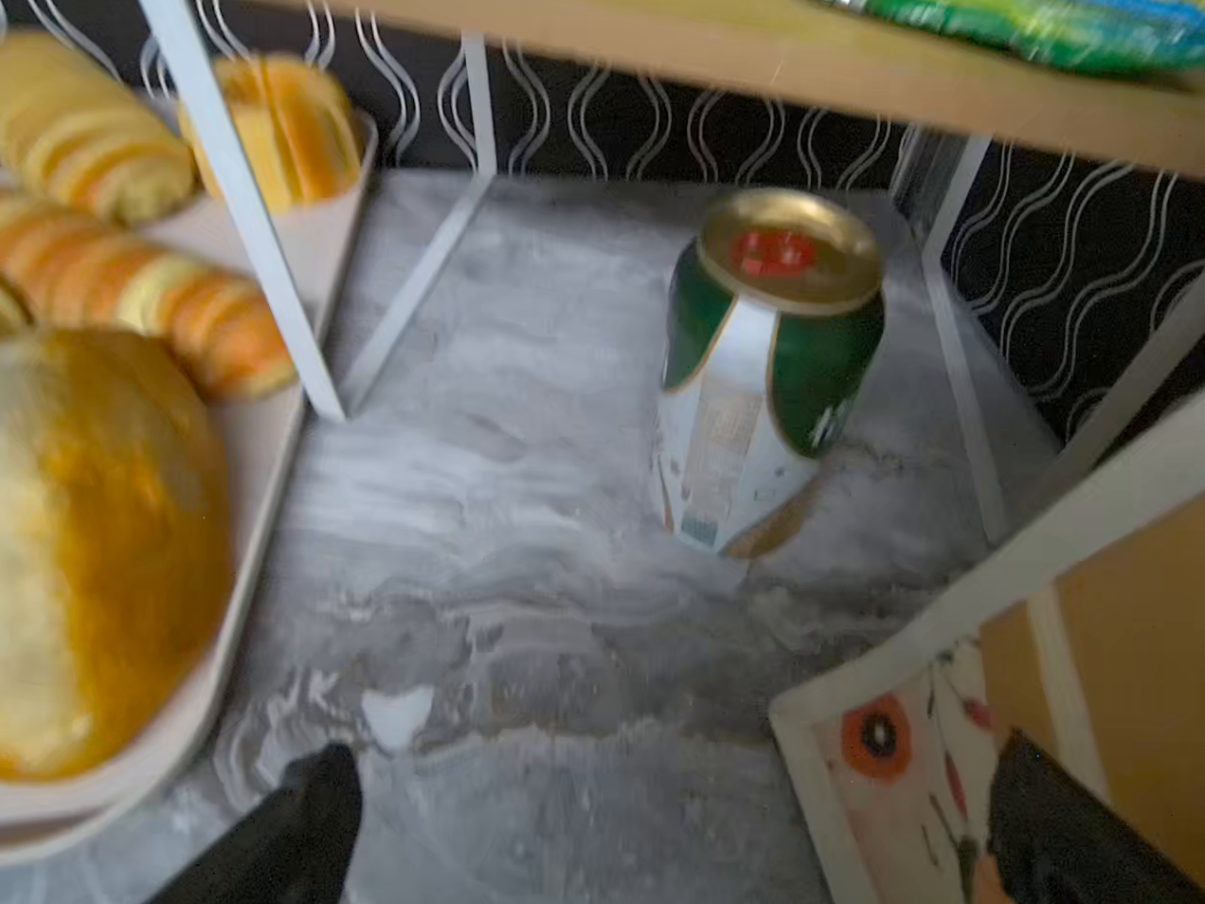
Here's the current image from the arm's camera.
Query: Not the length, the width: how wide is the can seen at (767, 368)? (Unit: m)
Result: Close to 0.059 m.
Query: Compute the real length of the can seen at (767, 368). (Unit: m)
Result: About 0.111 m.
